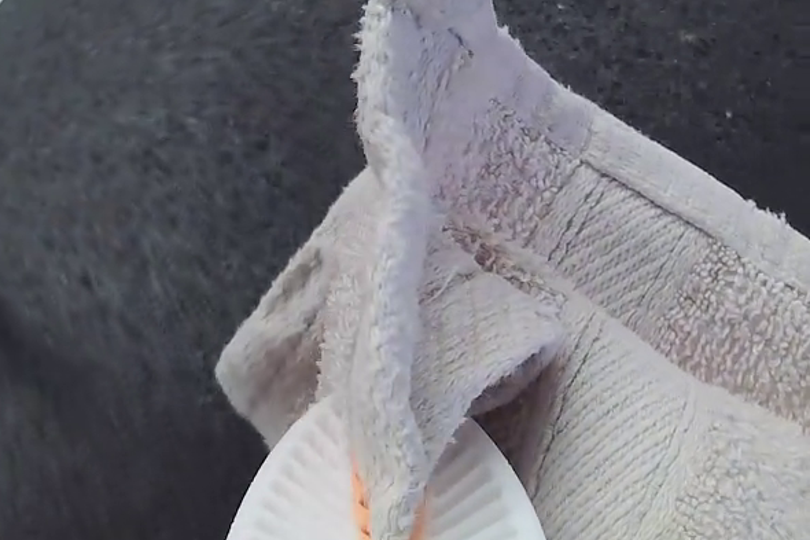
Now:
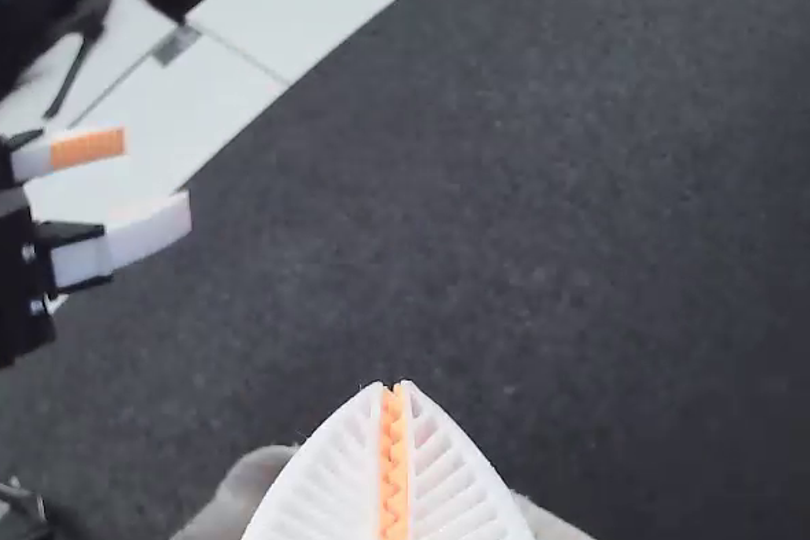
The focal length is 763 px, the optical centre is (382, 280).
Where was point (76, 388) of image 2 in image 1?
[2, 119]
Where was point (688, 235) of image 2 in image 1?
out of view
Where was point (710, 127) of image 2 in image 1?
out of view
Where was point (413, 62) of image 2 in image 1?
out of view
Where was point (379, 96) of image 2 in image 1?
out of view
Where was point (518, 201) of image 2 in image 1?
out of view
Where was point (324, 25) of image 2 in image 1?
out of view
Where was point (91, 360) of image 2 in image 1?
[22, 77]
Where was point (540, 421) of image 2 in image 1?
[755, 84]
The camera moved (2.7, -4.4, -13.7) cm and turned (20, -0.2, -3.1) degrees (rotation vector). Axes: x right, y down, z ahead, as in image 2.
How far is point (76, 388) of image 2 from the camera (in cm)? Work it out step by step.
Match in image 1: (2, 119)
Lens distortion: too large to triangulate
Depth by eye ≈ 42.5 cm
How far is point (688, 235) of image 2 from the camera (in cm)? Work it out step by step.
Match in image 1: out of view, so can't triangulate
Depth by eye ≈ 31.6 cm
